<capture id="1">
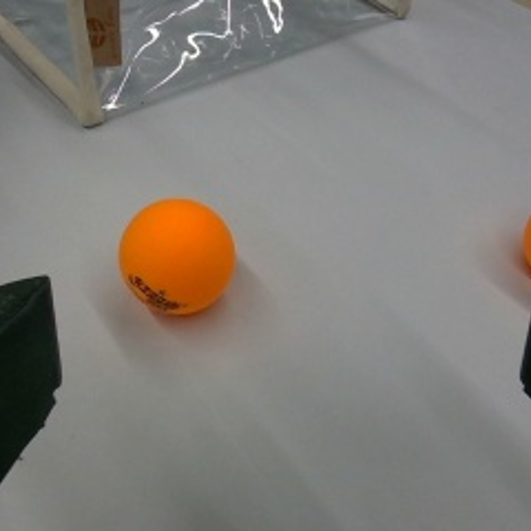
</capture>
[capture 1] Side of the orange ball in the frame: left.
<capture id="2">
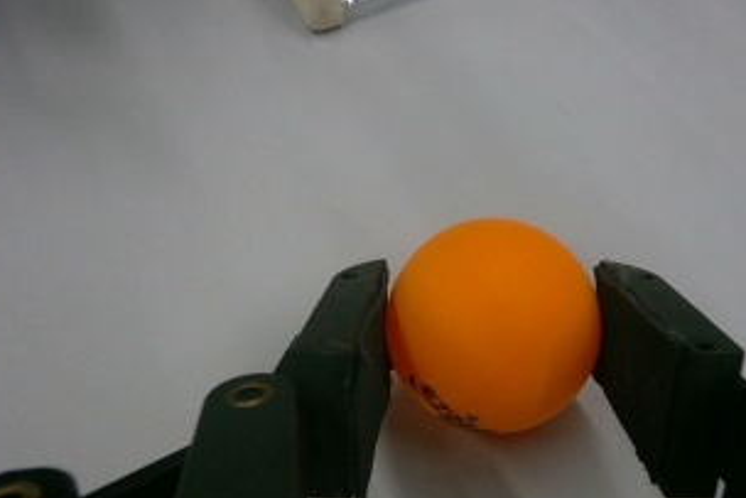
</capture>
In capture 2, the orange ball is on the right.
